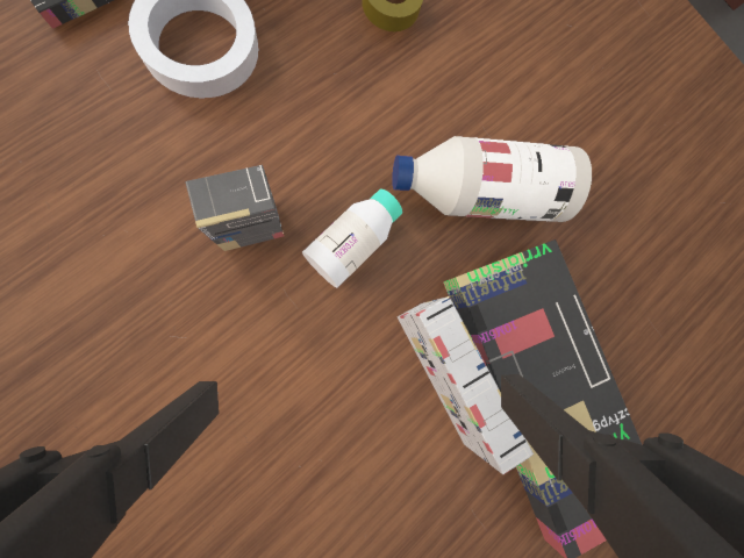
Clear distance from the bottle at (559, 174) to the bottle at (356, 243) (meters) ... 0.007 metres
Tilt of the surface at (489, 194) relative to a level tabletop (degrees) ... 45°
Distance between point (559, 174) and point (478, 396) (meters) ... 0.199 metres
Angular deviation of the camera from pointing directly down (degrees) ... 11°
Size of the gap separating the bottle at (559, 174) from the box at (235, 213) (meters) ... 0.105 metres
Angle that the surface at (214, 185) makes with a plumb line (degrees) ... 90°
